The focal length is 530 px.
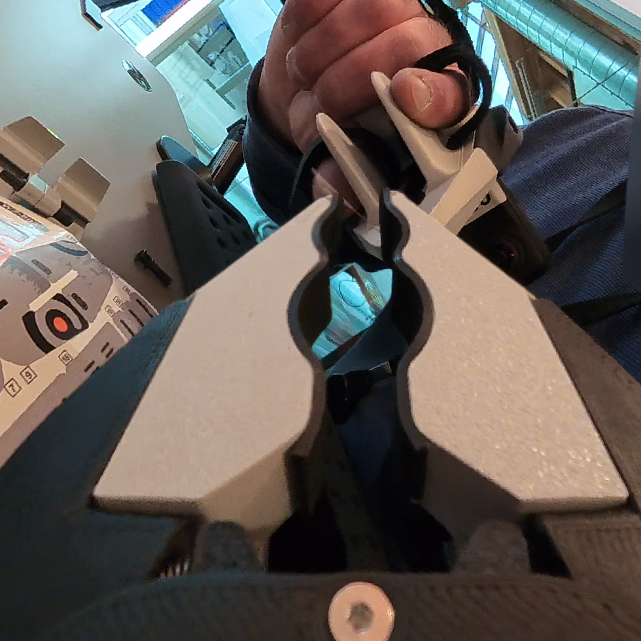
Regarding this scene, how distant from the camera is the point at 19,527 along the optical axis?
67mm

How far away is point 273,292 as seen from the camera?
0.098m

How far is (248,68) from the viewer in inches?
153.25

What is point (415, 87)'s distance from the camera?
168 mm

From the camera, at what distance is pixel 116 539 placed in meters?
0.065

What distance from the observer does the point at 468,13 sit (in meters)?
3.974

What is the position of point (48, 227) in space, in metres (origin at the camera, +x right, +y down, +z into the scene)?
(-0.112, -0.041, 0.228)

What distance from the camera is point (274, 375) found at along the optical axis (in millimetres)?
82

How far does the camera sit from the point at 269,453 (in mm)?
72

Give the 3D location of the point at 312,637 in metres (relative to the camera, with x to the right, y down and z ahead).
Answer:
(0.000, 0.028, 0.053)

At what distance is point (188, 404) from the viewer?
79 mm
